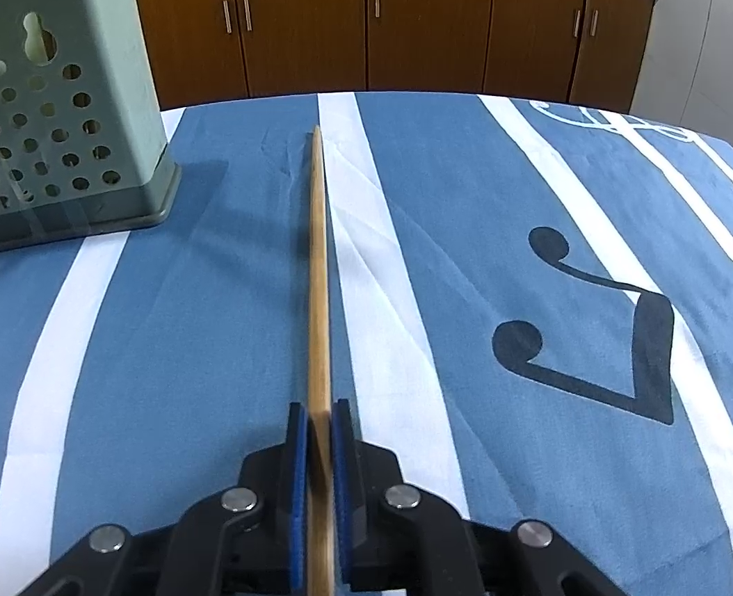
Q: If I'm looking through this camera, how far away is pixel (514, 206)? (Unit: cm) A rough figure will do.
A: around 21 cm
Q: Depth estimate for pixel (495, 192), please. (Unit: cm) A rough figure will do.
A: around 22 cm
Q: Say how far pixel (514, 206) is from pixel (675, 354). (Unit: cm) A rough figure will do.
A: around 11 cm
Q: How far is pixel (4, 379) from where the picture was taken? (Unit: cm) A rough figure will do.
A: around 13 cm
